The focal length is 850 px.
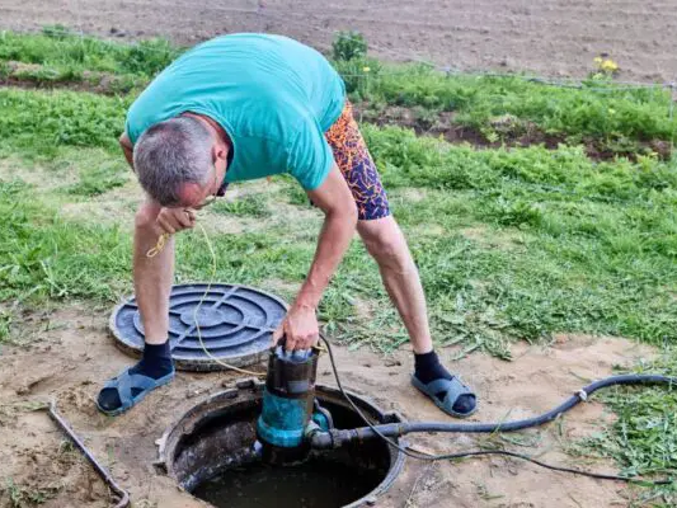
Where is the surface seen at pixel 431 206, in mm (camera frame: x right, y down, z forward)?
(582, -300, 5377)

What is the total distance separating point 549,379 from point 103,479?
6.12 ft

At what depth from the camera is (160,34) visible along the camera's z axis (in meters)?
10.1

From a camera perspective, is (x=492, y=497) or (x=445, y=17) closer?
(x=492, y=497)

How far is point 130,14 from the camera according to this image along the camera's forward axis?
10884 mm

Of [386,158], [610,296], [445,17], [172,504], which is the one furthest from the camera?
[445,17]

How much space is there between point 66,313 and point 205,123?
1982 millimetres

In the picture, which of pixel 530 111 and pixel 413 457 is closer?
pixel 413 457

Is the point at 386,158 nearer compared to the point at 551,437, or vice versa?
the point at 551,437

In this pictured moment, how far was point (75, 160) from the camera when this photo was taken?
614 cm

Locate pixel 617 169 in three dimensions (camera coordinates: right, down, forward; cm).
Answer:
(189, -57, 583)

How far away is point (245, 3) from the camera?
1068 cm

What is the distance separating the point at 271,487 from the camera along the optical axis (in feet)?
11.0

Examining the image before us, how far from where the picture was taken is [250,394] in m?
3.42

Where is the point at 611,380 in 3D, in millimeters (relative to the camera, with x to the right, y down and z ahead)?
(1117, 517, 3529)

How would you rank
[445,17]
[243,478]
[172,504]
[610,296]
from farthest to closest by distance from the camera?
[445,17], [610,296], [243,478], [172,504]

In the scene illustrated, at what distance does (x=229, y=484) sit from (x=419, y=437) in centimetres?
78

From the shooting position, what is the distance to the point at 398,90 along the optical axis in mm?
7486

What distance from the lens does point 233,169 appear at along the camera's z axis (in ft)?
8.58

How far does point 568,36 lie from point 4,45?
20.3ft

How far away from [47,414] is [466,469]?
1593 millimetres

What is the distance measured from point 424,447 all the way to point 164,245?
1216 millimetres

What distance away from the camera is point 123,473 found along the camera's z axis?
2.92m
